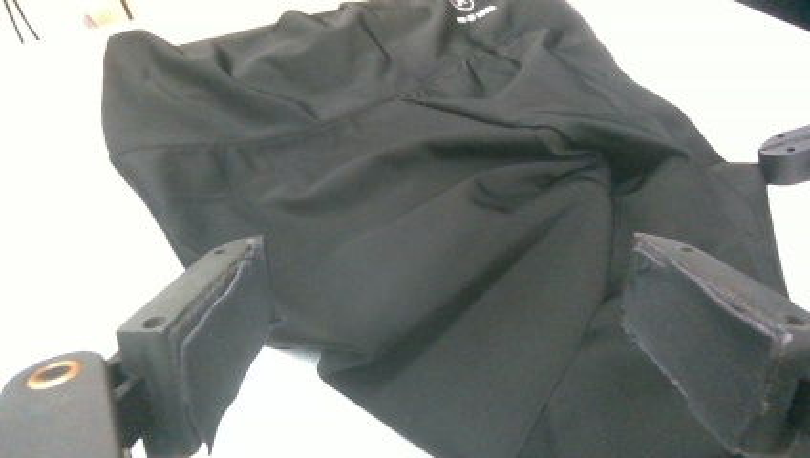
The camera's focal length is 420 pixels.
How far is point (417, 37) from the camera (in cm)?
28.6
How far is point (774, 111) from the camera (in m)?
0.29
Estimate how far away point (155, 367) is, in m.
0.06
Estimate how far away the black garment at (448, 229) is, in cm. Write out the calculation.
Real span ≈ 30.4 cm
Edges: (165, 229), (770, 229)
Span in the image = 770 − 165 = 605 px
Distance from the camera = focal length × real span / span in the image = 420 × 30.4 / 605 = 21.1 cm
